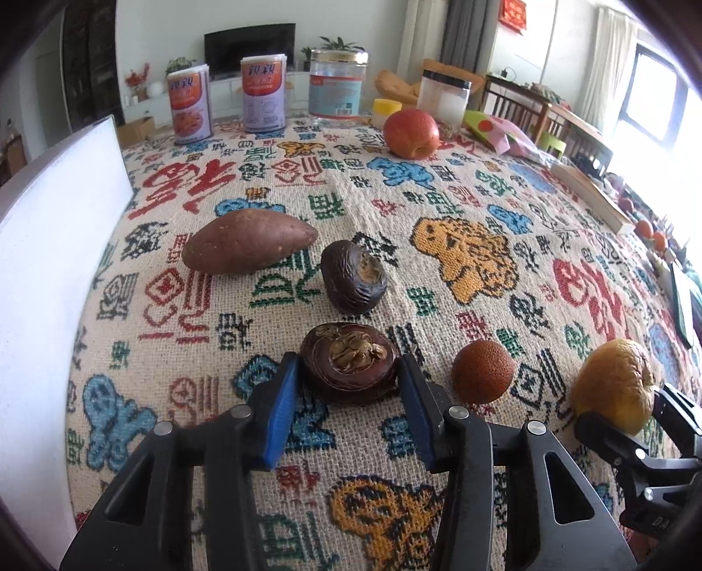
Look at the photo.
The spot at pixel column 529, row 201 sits 27.9 centimetres from the camera.
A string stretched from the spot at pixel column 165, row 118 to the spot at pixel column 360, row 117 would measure 268.1 centimetres.
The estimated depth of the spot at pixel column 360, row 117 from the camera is 37.1 centimetres.
